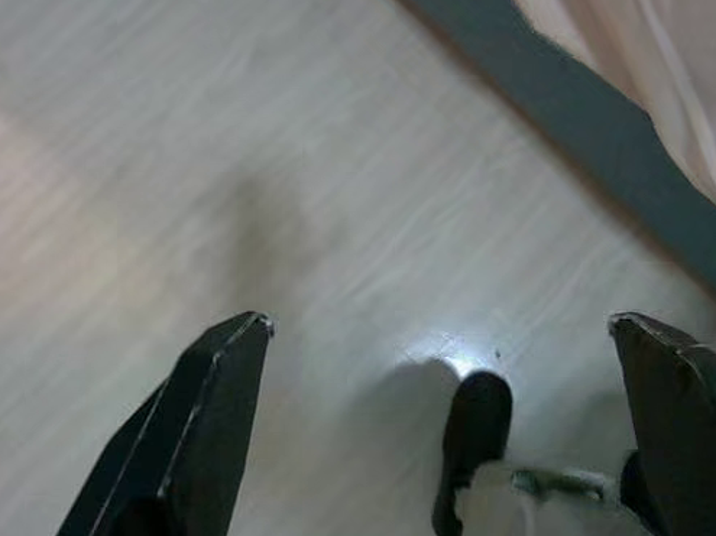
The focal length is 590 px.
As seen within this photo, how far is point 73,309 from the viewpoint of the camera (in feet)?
2.294

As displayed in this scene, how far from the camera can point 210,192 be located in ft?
2.310

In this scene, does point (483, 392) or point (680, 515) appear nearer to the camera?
point (680, 515)

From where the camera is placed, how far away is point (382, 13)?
2.326ft

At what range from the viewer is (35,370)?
0.696m

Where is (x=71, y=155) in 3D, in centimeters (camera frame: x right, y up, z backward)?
(-33.7, 13.4, -71.4)

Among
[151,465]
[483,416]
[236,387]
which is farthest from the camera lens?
[483,416]

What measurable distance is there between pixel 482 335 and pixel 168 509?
634 mm

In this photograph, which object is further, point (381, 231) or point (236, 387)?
point (381, 231)

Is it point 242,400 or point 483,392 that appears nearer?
point 242,400

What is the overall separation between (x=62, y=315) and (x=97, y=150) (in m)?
0.195

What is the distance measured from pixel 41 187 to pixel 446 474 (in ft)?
1.865

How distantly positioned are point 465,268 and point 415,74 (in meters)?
0.242

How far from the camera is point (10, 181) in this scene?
71.3 centimetres

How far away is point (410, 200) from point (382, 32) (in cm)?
21.1

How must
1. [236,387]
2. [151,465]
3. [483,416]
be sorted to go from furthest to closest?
[483,416] → [236,387] → [151,465]

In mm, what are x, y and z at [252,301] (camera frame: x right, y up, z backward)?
(-121, -38, -695)

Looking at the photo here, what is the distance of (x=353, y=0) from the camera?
28.07 inches

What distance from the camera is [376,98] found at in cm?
70.3

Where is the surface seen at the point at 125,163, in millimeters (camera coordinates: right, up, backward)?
(-273, 123, -710)

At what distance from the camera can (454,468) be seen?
0.636 meters

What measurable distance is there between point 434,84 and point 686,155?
0.339 metres

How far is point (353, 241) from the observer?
693 mm
